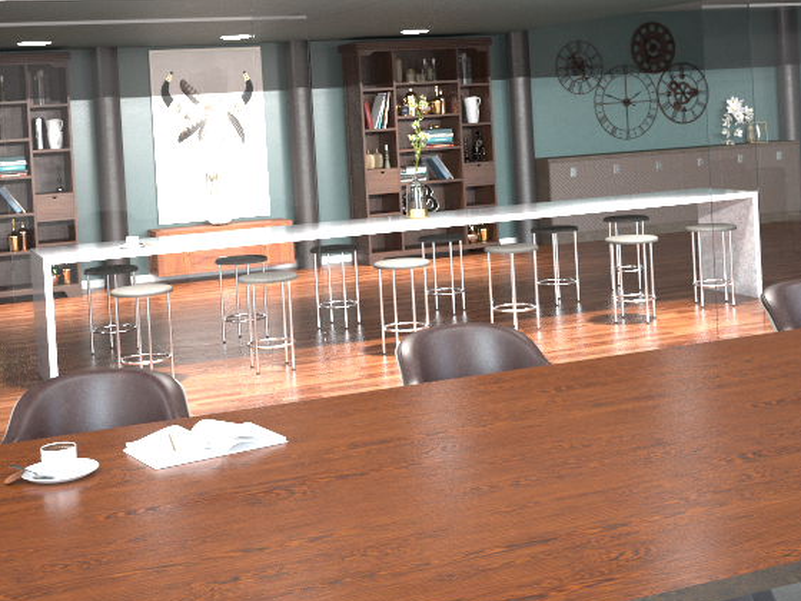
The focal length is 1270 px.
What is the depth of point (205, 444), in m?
2.56
